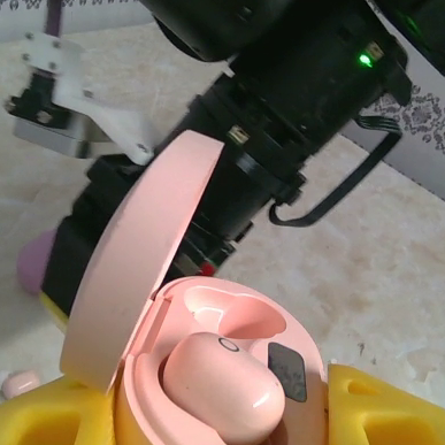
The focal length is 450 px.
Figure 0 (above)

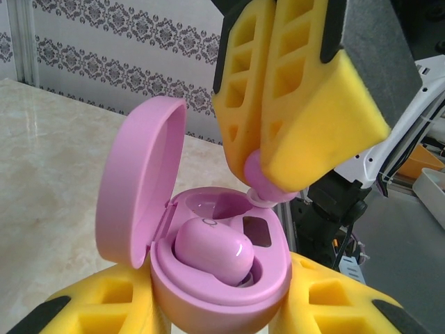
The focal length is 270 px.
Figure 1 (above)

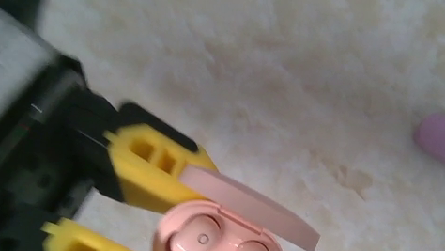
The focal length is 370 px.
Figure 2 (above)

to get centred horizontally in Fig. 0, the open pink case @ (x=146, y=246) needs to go right.
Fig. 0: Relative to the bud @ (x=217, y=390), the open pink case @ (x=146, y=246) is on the left in the image.
